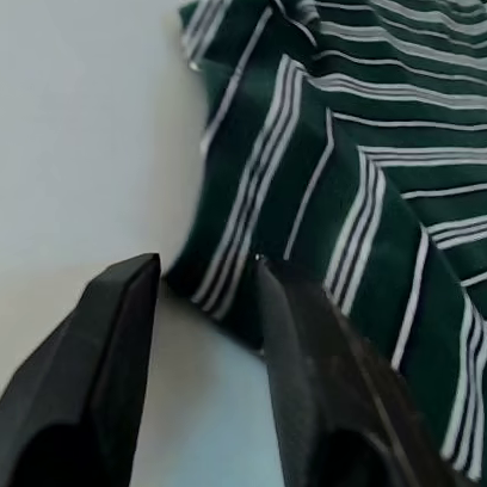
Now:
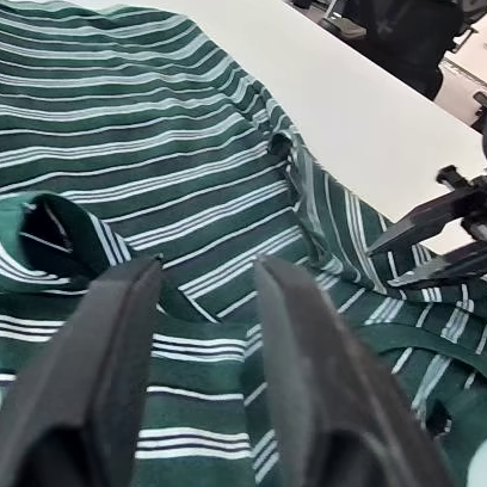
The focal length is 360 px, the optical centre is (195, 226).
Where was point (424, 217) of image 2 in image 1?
out of view
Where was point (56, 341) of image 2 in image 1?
on the gripper
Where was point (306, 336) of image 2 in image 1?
on the gripper
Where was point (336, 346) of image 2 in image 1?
on the gripper
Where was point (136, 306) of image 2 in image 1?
on the gripper
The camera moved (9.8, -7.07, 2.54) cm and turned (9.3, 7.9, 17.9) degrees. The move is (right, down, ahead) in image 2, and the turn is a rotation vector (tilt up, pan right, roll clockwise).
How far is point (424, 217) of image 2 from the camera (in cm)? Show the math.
Match in image 1: out of view, so can't triangulate
Depth by eye ≈ 22.9 cm
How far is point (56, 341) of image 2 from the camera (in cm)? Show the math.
Match in image 1: it moves with the camera, so can't triangulate
Depth by eye ≈ 6.3 cm
